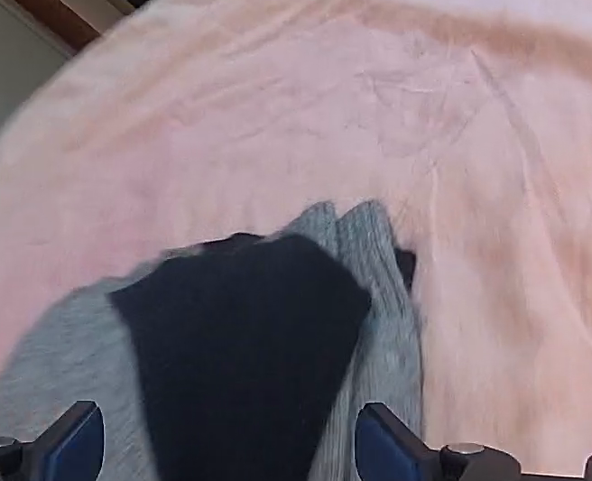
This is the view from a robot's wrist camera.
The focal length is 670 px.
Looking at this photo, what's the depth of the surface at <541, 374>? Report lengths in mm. 184 millimeters
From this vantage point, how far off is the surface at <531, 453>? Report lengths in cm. 17.2 centimeters
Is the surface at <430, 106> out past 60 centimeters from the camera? No
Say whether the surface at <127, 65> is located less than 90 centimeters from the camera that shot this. Yes
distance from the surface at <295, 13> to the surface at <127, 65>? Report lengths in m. 0.233 meters
